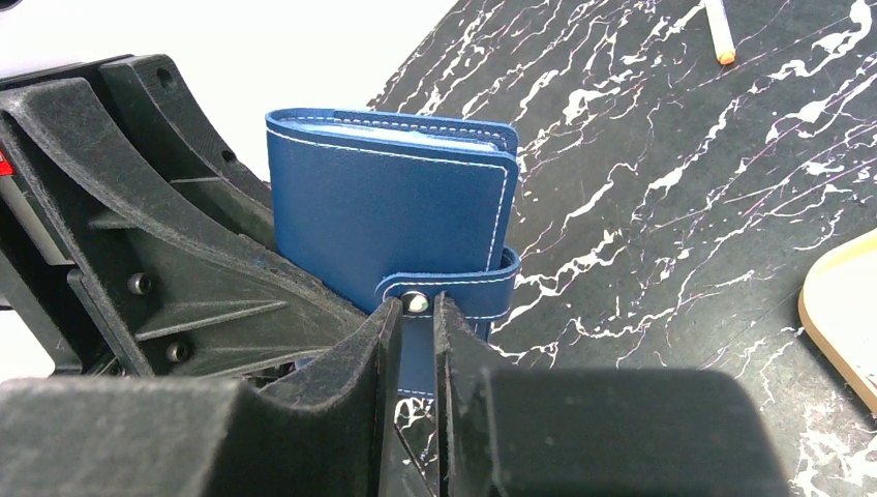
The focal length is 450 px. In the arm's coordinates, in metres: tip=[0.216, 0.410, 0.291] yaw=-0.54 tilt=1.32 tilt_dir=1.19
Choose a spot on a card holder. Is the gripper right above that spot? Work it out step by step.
Card holder: at (394, 183)
Going straight down, the gripper lands at: (423, 309)
Error right in the image ≈ 0.015 m, after correcting for the viewing angle (in raw pixels, the point is left of the landing spot)
Error up in the image ≈ 0.025 m
Image right, in the arm's axes = (cos(yaw), sin(yaw)) = (cos(-0.54), sin(-0.54)) = (0.858, -0.514)
Image up, in the arm's axes = (-sin(yaw), cos(yaw)) = (0.514, 0.858)
Move = error right * image right + error up * image up = 0.015 * (0.858, -0.514) + 0.025 * (0.514, 0.858) = (0.026, 0.014) m
Goal = tip + move = (0.216, 0.410) + (0.026, 0.014) = (0.242, 0.424) m
Length of the move = sqrt(0.026^2 + 0.014^2) = 0.030 m
Lined up (within 0.02 m)? 0.030 >= 0.02, so no
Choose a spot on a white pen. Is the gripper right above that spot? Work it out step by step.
White pen: at (723, 41)
Going straight down, the gripper lands at: (423, 309)
Error right in the image ≈ 0.147 m
Error up in the image ≈ 0.277 m
Image right, in the arm's axes = (cos(yaw), sin(yaw)) = (cos(-0.54), sin(-0.54)) = (0.858, -0.514)
Image up, in the arm's axes = (-sin(yaw), cos(yaw)) = (0.514, 0.858)
Move = error right * image right + error up * image up = 0.147 * (0.858, -0.514) + 0.277 * (0.514, 0.858) = (0.269, 0.162) m
Goal = tip + move = (0.216, 0.410) + (0.269, 0.162) = (0.485, 0.572) m
Length of the move = sqrt(0.269^2 + 0.162^2) = 0.314 m
Lined up (within 0.02 m)? 0.314 >= 0.02, so no
